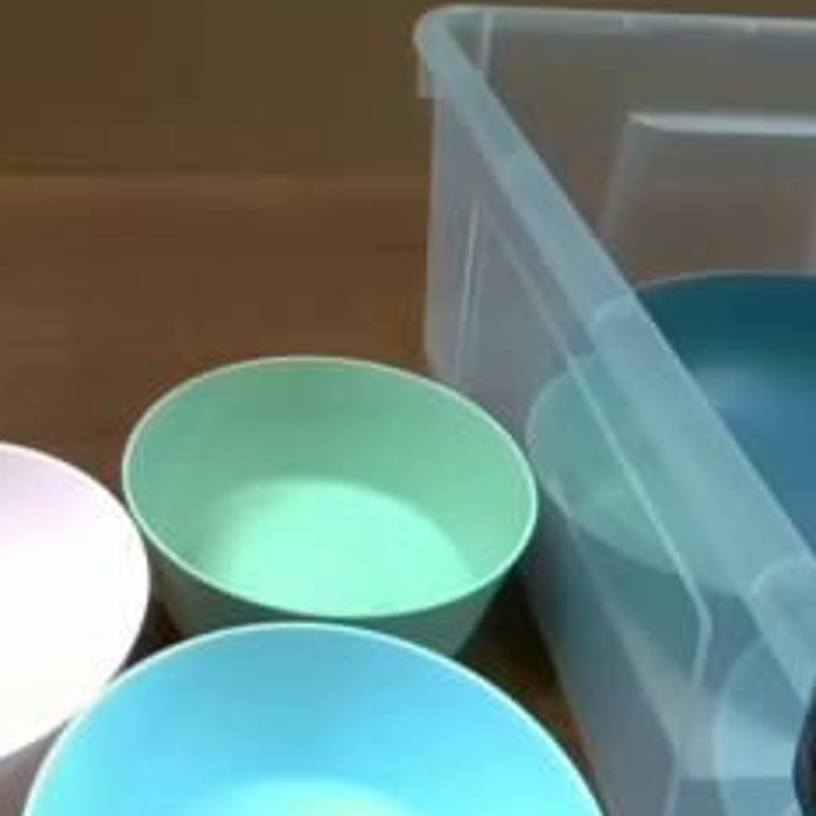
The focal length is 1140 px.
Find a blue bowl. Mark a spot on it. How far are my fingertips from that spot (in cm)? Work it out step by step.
Where the fingertips would meet: pixel (251, 713), depth ≈ 9.5 cm
Blue bowl: pixel (302, 786), depth ≈ 27.8 cm
Forward = object depth - fingertip depth = 27.8 - 9.5 = 18.3 cm
Right of the fingertips ≈ 1.1 cm
Down from the fingertips ≈ 8.3 cm
Distance = sqrt(forward^2 + right^2 + down^2) = sqrt(18.3^2 + 1.1^2 + 8.3^2) = 20.1 cm
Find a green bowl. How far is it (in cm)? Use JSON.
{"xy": [334, 499], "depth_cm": 38.3}
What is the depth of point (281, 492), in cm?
38.4
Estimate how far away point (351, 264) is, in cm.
54.1
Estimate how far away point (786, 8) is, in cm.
62.1
